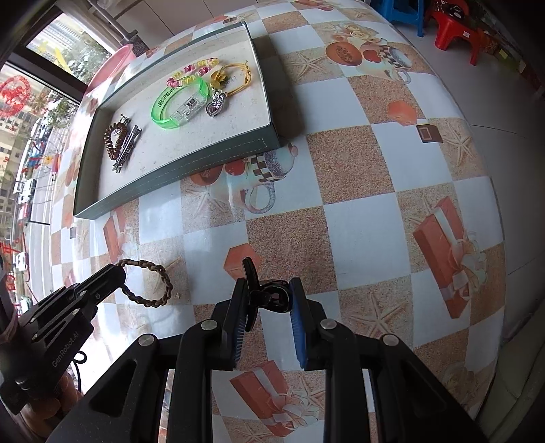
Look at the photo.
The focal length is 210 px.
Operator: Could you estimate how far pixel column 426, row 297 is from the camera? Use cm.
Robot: 12.8cm
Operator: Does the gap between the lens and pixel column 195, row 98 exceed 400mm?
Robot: no
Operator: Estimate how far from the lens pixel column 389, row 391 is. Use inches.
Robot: 1.7in
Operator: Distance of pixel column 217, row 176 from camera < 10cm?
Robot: no
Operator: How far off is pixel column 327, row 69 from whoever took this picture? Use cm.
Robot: 16.8cm
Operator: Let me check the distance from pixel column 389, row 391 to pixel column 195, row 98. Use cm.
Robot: 26.2cm
